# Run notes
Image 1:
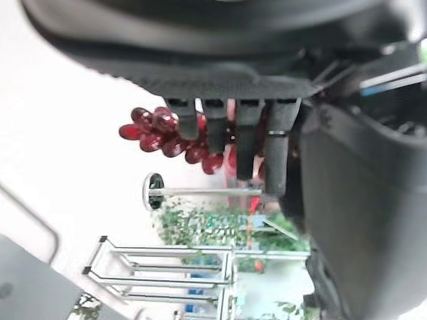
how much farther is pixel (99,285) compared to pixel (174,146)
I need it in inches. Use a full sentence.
Pixel (99,285) is more remote from the camera than pixel (174,146) by 37.4 in.

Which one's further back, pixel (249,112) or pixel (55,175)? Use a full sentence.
Out of pixel (249,112) and pixel (55,175), the one further from the camera is pixel (55,175).

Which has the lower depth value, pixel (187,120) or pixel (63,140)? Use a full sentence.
Measured from the camera, the closer of pixel (187,120) and pixel (63,140) is pixel (187,120).

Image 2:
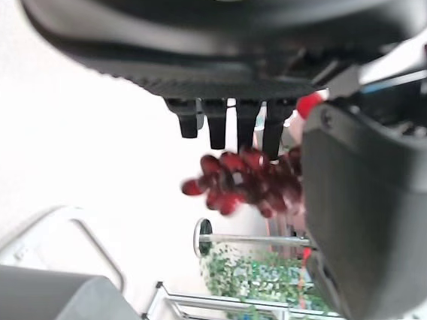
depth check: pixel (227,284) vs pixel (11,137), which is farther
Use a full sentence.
In terms of distance to the camera, between pixel (227,284) and pixel (11,137) the larger belongs to pixel (227,284).

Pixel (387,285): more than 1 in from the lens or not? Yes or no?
yes

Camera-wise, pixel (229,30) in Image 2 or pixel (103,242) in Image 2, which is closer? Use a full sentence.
Weighing pixel (229,30) in Image 2 against pixel (103,242) in Image 2 for camera distance, the nearer is pixel (229,30) in Image 2.

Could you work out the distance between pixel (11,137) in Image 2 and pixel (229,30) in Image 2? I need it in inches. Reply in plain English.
Straight-line distance, pixel (11,137) in Image 2 to pixel (229,30) in Image 2: 33.0 in.

